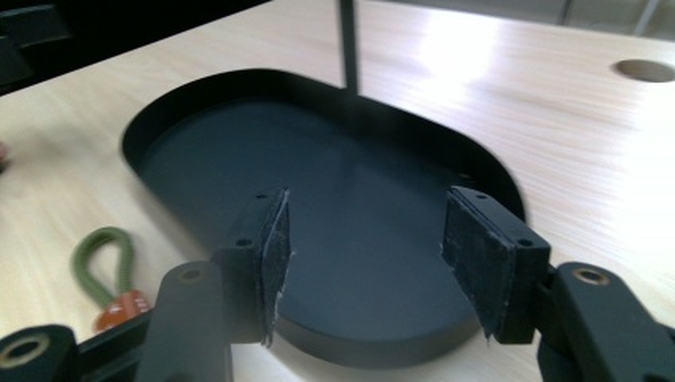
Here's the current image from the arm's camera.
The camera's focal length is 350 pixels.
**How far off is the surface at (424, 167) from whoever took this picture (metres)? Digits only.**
0.238

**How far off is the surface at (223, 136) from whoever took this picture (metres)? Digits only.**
0.293

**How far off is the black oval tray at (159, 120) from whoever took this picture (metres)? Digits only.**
0.298

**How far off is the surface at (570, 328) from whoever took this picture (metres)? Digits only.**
0.056

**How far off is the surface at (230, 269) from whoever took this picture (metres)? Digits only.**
0.070

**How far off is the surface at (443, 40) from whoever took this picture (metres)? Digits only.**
0.415

